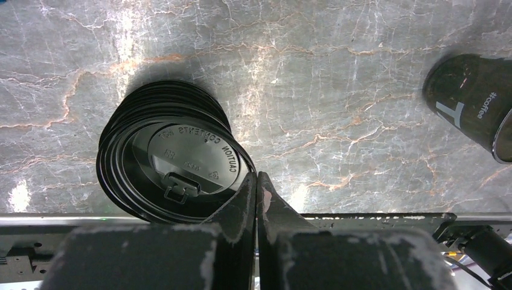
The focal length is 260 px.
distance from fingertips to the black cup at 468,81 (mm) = 215
